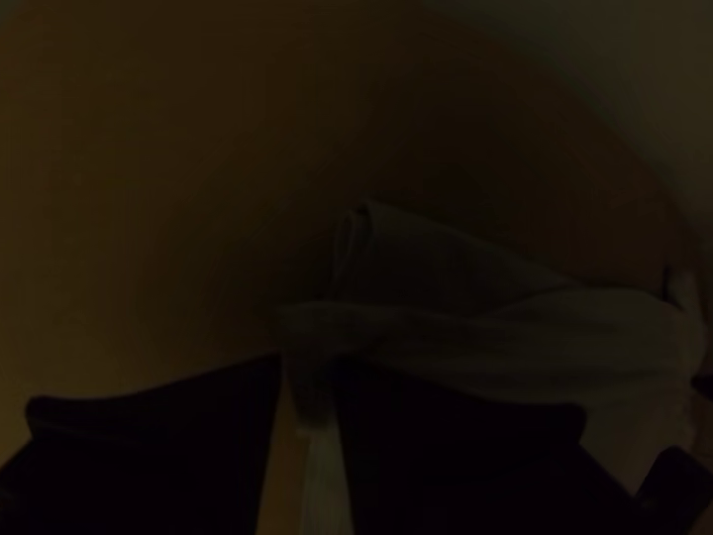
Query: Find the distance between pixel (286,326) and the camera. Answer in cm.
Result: I'd say 13.5cm.
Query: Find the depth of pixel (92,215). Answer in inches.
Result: 4.6in or so.
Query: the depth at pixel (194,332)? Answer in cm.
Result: Maybe 12.3cm.
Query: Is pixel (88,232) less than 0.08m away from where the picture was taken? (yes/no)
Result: No
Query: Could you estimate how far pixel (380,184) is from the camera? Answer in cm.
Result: 17.0cm or so.
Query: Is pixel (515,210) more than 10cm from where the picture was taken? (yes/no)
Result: Yes
